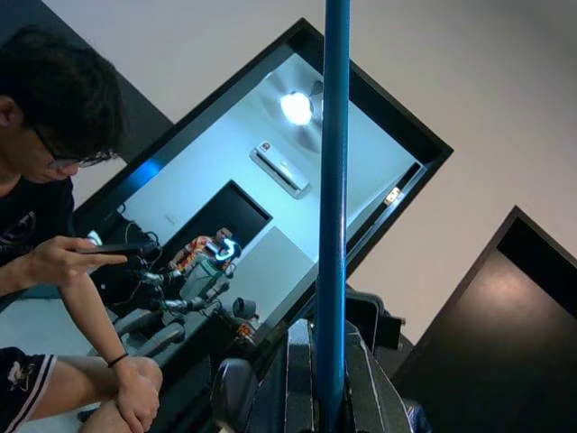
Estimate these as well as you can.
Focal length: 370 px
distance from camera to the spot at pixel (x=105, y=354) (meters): 0.766
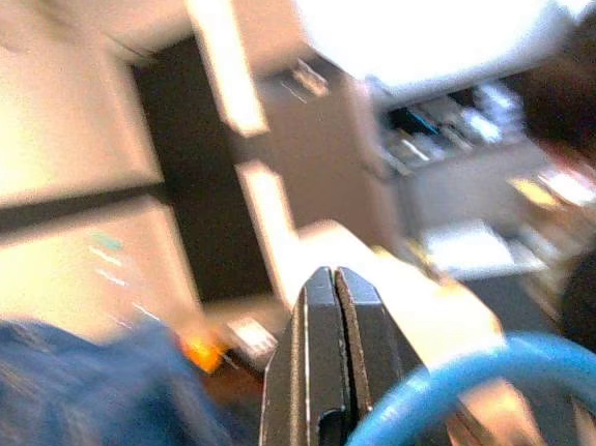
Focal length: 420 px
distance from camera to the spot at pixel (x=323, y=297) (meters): 0.086
